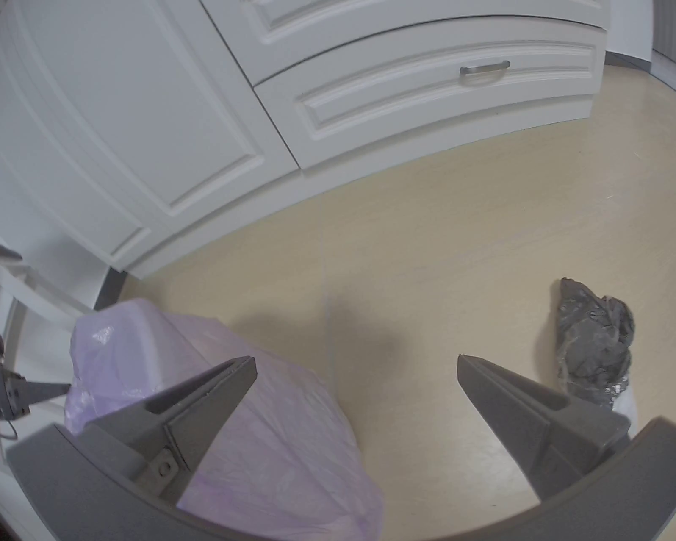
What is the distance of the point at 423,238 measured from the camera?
0.33m

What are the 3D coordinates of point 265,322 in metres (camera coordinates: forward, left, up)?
(0.372, 0.126, -0.091)

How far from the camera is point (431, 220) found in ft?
1.12

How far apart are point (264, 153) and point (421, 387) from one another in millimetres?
463

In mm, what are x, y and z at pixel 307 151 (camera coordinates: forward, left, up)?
(386, 62, 228)

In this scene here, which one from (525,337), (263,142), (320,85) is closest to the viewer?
(525,337)

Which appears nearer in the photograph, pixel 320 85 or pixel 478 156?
pixel 320 85

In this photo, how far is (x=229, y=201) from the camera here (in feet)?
1.53

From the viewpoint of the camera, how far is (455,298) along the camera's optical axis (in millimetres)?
269

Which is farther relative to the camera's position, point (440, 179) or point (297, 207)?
point (297, 207)

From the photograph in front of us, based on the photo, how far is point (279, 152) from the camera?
38.4 centimetres

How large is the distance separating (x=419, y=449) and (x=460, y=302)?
0.614 feet

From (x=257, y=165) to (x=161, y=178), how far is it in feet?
0.76

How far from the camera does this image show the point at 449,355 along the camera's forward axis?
24.0cm

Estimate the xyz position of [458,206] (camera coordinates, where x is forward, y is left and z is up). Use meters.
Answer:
(0.332, -0.206, 0.106)

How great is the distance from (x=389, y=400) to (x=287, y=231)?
1.221 feet

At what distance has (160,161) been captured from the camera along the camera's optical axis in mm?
350

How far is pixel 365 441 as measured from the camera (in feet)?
0.77

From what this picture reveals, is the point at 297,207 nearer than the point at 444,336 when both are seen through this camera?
No

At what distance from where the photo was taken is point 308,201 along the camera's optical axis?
0.49m

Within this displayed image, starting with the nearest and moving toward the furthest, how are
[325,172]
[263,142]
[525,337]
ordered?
[525,337] → [263,142] → [325,172]

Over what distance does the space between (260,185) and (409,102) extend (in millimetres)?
343

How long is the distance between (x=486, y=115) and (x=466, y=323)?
0.42 m
